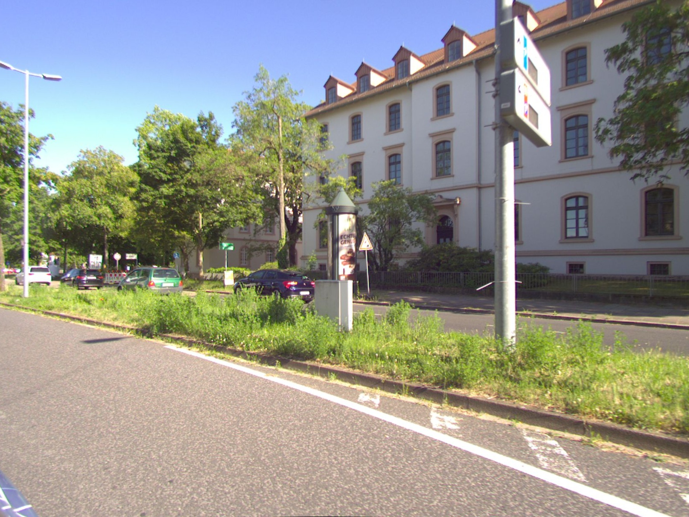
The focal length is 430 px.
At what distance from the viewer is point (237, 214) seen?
3077 cm

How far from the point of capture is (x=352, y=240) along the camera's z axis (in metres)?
21.5

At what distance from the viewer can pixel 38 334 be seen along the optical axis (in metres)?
9.15

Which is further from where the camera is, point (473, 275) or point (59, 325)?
point (473, 275)

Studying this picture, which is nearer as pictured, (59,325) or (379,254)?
(59,325)

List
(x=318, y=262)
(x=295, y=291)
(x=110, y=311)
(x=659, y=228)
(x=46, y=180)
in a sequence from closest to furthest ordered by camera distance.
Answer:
(x=110, y=311)
(x=295, y=291)
(x=46, y=180)
(x=659, y=228)
(x=318, y=262)

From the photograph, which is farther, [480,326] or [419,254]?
[419,254]

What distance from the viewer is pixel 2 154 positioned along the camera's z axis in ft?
64.1

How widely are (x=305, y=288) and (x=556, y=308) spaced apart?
9.32 meters

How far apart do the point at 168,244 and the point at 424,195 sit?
2025cm

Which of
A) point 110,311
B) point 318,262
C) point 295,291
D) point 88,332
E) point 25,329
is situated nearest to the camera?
point 88,332

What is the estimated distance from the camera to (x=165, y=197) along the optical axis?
28.8 meters

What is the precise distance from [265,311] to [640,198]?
19.8 m

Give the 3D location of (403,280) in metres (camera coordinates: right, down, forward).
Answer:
(3.25, 1.18, 24.05)

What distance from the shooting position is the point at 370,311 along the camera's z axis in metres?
8.48

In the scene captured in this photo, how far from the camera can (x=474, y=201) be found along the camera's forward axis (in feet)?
85.1

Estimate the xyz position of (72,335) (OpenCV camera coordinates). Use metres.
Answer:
(-5.78, 1.60, 8.90)

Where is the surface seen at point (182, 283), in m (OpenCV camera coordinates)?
(-6.85, 1.04, 17.89)

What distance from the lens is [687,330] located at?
1158 cm

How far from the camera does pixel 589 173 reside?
22.4m

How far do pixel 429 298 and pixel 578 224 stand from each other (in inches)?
553

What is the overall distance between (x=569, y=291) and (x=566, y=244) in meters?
5.26

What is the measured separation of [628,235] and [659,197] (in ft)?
9.48
